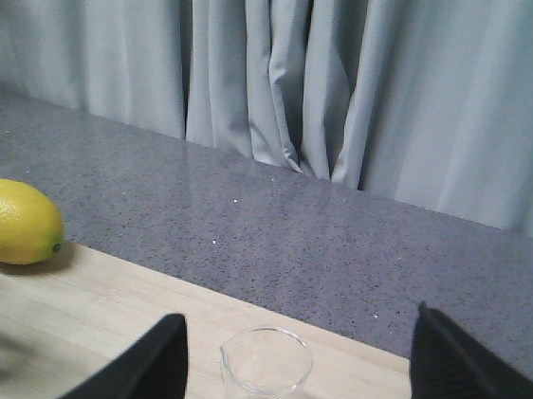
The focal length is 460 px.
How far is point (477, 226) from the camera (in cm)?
60.6
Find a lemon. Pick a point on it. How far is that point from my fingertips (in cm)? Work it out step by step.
Where the fingertips would meet: at (309, 343), depth ≈ 11.7 cm
Lemon: at (30, 217), depth ≈ 36.4 cm
Ahead = object depth − fingertip depth = 36.4 − 11.7 = 24.7 cm
Right of the fingertips ≈ -21.5 cm
Down from the fingertips ≈ -3.2 cm
Total distance = √(ahead² + right² + down²) = √(24.7² + (-21.5)² + (-3.2)²) = 32.9 cm
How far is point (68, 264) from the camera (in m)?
0.395
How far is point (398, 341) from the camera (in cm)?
39.4
